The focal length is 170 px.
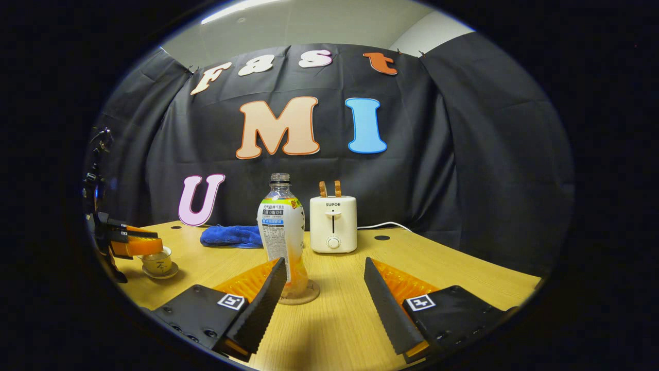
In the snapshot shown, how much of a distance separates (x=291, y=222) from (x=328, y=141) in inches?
22.24

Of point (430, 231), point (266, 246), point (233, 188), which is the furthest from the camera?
point (233, 188)

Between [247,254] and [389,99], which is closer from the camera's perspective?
[247,254]

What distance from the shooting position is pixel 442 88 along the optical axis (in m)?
0.543

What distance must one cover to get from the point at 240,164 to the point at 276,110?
343 millimetres

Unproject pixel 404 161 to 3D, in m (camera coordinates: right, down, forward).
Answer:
(0.312, -0.135, 0.636)

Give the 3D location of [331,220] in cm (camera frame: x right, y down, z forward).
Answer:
(0.6, 8.5, 40.3)

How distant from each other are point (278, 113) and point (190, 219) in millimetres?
764

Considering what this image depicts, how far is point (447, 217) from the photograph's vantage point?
0.574 meters

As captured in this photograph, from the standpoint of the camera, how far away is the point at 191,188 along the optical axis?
2.245ft

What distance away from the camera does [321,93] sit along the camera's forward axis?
2.255ft

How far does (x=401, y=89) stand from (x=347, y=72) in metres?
0.309

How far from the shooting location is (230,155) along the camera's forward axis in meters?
0.703

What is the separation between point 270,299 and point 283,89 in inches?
37.02

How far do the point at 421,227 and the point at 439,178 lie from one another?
250 mm

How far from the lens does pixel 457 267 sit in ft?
0.746

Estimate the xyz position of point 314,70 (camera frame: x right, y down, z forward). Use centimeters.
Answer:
(-8.2, -75.5, 70.1)

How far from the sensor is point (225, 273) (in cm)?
25.6

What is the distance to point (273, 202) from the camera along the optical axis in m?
0.188

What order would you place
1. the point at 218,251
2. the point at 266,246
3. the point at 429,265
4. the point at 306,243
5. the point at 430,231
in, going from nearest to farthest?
the point at 266,246
the point at 429,265
the point at 218,251
the point at 306,243
the point at 430,231

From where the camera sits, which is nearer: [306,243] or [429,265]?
[429,265]

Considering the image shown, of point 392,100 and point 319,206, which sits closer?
point 319,206

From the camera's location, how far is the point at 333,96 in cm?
68.2
